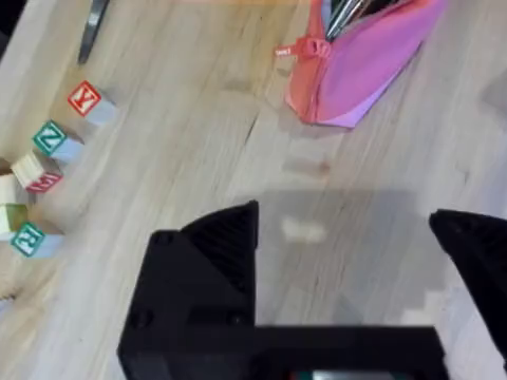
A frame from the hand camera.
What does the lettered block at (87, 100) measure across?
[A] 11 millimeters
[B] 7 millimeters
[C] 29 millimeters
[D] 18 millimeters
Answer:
C
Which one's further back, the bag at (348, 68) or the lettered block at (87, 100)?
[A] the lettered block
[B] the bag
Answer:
A
